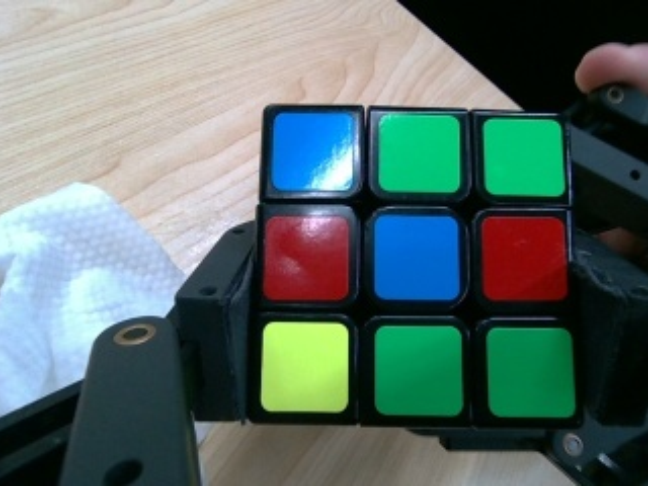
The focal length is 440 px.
> Okay, how far behind the crumpled white tissue near (57,278) does the spot at pixel (158,69) sit? I need it in inches.
3 in
> Estimate the depth separation of the spot at pixel (191,84) relative to the spot at pixel (642,237). I need it in inches.
5 in
> I'm trying to tell which is farther from the camera, the spot at pixel (541,134) or the spot at pixel (616,199).
the spot at pixel (616,199)
> Quick one: depth of the spot at pixel (369,201)? I need it in inches.
3 in
> The spot at pixel (284,333) is how far from the camera? I need it in inches.
3 in
